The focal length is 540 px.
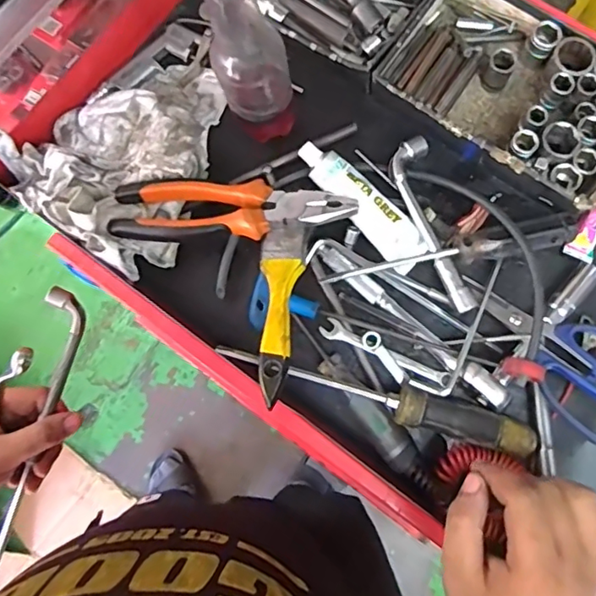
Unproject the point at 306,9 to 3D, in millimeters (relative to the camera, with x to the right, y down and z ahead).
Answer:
(8, -266, 473)

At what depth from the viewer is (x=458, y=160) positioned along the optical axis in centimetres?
46.3

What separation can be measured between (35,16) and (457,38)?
0.364 meters

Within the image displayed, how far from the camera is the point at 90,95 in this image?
493 millimetres

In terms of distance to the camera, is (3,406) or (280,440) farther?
(280,440)

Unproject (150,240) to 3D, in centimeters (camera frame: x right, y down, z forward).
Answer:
(-12.0, -4.9, 45.2)

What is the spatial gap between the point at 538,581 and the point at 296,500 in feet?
3.243

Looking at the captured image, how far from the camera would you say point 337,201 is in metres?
0.431

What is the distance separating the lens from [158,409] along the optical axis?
4.557 feet

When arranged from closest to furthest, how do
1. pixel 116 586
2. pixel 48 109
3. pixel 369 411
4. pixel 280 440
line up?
1. pixel 116 586
2. pixel 369 411
3. pixel 48 109
4. pixel 280 440

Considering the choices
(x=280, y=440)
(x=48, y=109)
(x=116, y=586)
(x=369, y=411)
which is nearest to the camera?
(x=116, y=586)

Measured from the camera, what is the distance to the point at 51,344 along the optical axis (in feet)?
4.757

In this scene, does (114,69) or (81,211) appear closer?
(81,211)

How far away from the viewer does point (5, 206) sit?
144.3 cm

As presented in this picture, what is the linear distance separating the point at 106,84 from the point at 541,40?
394 mm

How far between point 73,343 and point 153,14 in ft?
1.013

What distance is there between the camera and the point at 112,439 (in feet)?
4.535

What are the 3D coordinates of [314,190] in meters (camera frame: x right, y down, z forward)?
(0.014, -0.090, 0.441)

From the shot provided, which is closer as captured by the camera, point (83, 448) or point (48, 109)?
point (48, 109)

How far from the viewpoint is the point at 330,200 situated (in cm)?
43.1

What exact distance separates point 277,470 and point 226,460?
130 mm

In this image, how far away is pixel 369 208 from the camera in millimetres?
440

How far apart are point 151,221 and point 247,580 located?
267 millimetres
